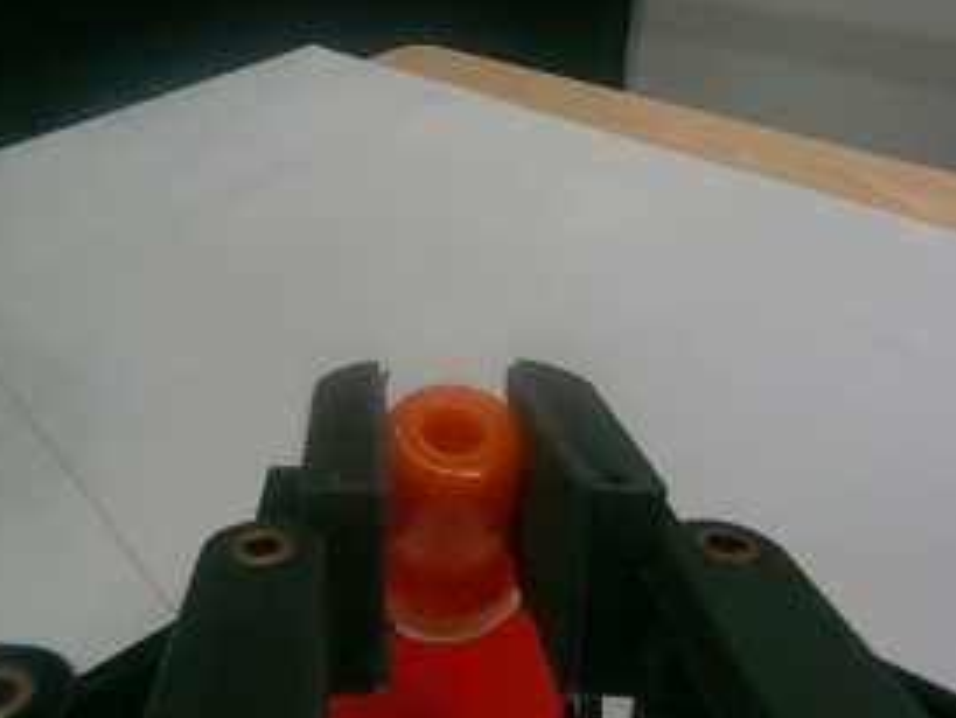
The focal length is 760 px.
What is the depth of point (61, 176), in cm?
38.4
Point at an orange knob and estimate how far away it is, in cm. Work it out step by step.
Position in the image: (456, 436)
Edge pixels: (456, 387), (456, 639)
Span in the image = 639 - 387 = 252 px
Real span ≈ 3.2 cm
Distance = focal length * real span / span in the image = 760 * 3.2 / 252 = 9.7 cm
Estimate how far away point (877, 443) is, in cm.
20.6
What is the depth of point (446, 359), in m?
0.25
